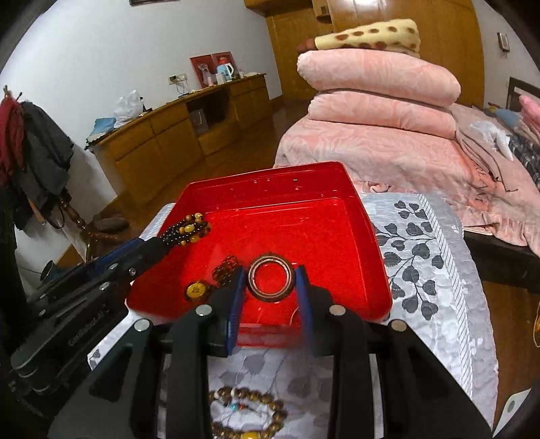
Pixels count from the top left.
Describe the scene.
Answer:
A black gripper reaches over a table with a leaf-patterned cloth, where a container holds some beaded items. Behind it are a bed with pink bedding and wooden furniture. Dark clothes hang on the left.
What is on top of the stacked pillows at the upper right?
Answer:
It is a long, cream-coloured cushion with brown spots.
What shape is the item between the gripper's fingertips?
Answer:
A round ring
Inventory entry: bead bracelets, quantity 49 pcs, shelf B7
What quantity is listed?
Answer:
49 pcs
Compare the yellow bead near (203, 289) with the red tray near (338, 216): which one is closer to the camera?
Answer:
yellow bead
